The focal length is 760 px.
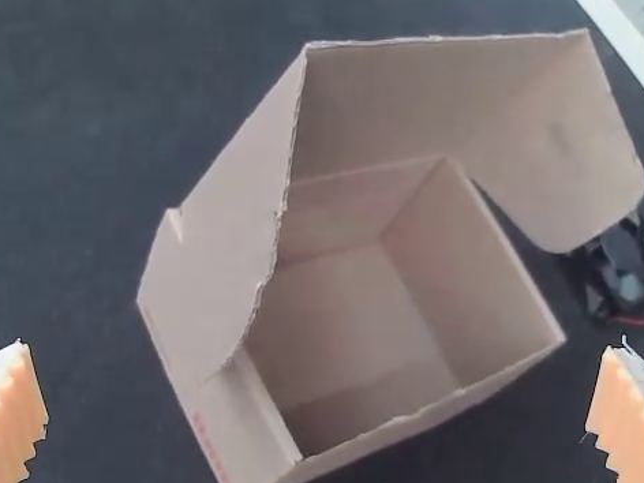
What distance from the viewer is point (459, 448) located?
0.428 metres

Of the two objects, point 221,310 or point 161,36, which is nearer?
point 221,310

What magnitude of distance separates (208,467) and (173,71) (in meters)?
0.277

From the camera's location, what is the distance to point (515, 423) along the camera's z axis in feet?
1.488

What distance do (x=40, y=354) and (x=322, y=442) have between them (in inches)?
6.21

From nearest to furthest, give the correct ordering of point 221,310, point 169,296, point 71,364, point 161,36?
point 221,310 → point 169,296 → point 71,364 → point 161,36

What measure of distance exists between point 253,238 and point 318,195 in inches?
6.07

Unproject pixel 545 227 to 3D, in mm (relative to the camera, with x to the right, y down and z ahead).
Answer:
(122, -8, 398)

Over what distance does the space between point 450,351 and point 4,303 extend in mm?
265

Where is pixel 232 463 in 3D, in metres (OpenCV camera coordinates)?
(-0.041, 0.102, 0.333)

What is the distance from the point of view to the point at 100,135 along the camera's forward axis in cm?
45.1

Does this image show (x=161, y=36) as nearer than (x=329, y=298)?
No

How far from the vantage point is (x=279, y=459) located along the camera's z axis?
0.947 feet

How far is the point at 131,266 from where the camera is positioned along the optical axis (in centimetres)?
41.0

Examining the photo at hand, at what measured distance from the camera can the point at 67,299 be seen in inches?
15.08

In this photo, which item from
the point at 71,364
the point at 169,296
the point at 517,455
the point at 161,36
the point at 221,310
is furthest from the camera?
the point at 161,36

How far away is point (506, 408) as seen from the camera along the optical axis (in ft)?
1.503

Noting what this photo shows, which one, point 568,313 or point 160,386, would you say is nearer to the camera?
point 160,386

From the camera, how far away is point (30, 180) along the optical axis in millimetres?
413

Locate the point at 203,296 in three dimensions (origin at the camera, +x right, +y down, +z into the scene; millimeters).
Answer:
(-45, 21, 284)

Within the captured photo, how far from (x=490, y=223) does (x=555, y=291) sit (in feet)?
0.534

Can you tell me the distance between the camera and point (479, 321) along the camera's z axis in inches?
16.74

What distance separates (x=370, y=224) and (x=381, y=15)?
10.47 inches
